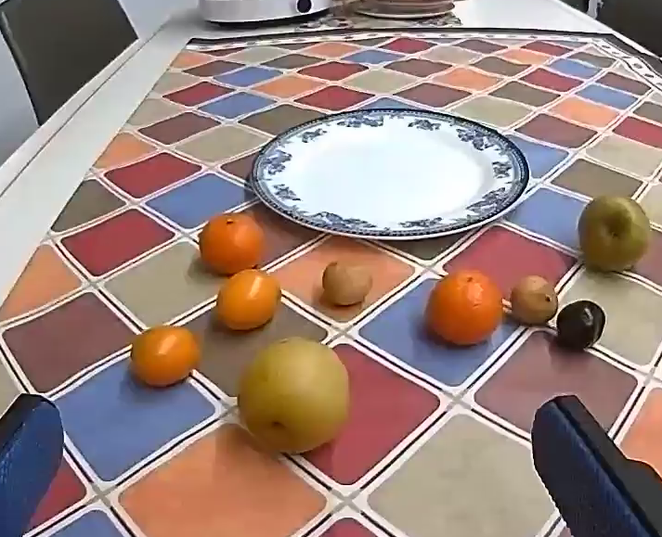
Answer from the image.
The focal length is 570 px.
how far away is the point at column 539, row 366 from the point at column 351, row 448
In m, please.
I get 0.108 m.
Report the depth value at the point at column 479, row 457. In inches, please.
That's 9.5 in.
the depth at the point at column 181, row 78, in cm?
70.4 cm or so.
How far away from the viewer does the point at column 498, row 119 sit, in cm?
The camera is 54.6 cm from the point at column 498, row 119.
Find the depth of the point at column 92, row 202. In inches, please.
The depth is 17.5 in.
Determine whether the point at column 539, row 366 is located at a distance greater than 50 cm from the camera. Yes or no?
no
